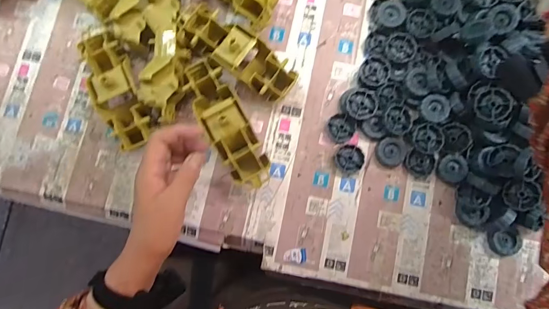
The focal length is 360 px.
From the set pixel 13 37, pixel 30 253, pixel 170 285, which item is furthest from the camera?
pixel 30 253

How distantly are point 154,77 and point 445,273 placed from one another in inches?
17.91

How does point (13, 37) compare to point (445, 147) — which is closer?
point (445, 147)

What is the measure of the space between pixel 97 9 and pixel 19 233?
3.760 ft

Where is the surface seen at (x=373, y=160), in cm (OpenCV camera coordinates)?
(13.5, 0.9, 48.4)

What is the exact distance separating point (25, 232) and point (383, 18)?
1.406m

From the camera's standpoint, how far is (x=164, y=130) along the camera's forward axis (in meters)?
0.380

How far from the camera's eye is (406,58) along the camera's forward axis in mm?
482

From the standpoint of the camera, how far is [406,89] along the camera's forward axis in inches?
18.87

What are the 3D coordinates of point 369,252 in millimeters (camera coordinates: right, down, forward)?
(125, 129, 469)

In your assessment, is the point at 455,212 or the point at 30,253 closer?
the point at 455,212

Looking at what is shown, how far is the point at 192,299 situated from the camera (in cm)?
50.9

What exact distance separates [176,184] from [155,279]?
12.3 cm

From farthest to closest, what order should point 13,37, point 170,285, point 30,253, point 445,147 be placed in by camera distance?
point 30,253
point 13,37
point 445,147
point 170,285

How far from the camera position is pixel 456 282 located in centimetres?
46.6

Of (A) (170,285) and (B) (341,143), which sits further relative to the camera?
(B) (341,143)

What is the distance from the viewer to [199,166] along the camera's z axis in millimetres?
390

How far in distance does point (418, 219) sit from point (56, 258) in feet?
4.761

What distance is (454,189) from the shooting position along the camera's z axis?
18.67 inches

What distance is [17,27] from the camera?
53.9 centimetres

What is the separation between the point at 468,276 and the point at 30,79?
26.48 inches

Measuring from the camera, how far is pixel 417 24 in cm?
48.6

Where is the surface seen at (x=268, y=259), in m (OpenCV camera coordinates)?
(-0.007, 0.138, 0.469)
